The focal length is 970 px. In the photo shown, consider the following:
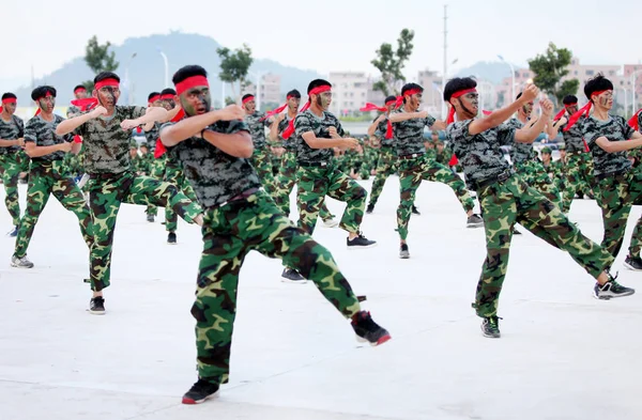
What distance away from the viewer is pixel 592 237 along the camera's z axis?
524 inches

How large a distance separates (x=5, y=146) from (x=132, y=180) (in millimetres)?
6538

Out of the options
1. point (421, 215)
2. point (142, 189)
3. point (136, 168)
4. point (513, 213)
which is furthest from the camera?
point (136, 168)

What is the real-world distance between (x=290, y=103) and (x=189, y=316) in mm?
7361

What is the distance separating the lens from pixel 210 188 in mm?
5566

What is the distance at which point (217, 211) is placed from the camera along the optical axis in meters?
5.54

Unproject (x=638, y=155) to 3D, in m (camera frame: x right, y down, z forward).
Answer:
(3.24, -0.56, 9.90)

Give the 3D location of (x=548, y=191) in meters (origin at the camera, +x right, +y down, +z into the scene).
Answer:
(3.31, -0.27, 14.12)

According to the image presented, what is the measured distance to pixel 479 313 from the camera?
700cm

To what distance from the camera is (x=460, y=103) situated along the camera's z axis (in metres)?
7.19

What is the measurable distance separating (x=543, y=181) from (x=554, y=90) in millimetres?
29961

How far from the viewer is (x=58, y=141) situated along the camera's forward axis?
10.8 meters

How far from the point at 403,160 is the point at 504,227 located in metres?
4.63

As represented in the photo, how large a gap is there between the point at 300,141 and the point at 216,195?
4633mm

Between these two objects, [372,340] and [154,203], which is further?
[154,203]

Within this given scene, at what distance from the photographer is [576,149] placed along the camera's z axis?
15.5 metres

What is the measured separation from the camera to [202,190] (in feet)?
18.4

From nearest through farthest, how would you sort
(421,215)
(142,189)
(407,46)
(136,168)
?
1. (142,189)
2. (421,215)
3. (136,168)
4. (407,46)

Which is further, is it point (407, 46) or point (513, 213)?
point (407, 46)

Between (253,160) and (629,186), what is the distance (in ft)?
32.5

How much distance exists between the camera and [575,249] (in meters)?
7.02

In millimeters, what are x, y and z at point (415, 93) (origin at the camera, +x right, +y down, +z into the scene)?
(1164, -1434, 11914)

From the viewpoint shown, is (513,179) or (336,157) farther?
(336,157)
